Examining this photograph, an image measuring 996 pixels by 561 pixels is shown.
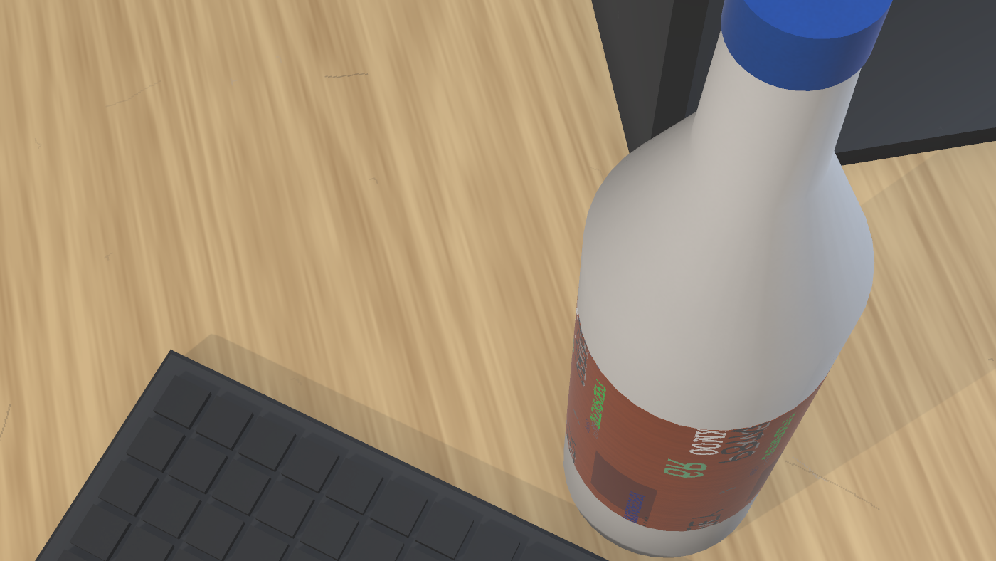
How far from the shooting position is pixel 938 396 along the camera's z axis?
0.53 metres

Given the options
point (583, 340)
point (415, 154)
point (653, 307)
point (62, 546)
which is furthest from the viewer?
point (415, 154)

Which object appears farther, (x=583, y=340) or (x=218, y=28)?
(x=218, y=28)

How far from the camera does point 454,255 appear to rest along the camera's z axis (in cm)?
55.8

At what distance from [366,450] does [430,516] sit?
1.45 inches

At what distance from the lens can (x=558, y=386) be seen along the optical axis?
0.53 m

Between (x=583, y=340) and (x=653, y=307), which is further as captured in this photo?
(x=583, y=340)

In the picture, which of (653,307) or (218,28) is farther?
(218,28)

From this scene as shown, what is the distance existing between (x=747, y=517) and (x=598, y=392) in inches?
5.84

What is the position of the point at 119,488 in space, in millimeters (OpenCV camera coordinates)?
(-142, 78, 501)

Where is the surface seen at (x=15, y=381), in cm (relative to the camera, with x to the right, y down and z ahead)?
(-19.4, 4.1, 53.7)

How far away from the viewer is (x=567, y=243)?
1.836 ft

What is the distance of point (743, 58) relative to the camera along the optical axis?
25.5cm

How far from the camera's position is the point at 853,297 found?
1.097 ft

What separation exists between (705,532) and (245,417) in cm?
17.8

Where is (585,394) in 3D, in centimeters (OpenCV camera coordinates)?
(2.7, 3.5, 40.7)

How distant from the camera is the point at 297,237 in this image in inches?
22.16

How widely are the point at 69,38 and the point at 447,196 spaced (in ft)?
0.63

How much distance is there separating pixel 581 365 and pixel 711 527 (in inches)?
4.28

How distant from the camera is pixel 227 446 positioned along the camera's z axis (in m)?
0.51

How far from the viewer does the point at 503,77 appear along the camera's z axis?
0.59 metres

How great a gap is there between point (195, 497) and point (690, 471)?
0.20 metres

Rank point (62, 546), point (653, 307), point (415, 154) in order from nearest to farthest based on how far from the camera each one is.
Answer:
point (653, 307)
point (62, 546)
point (415, 154)
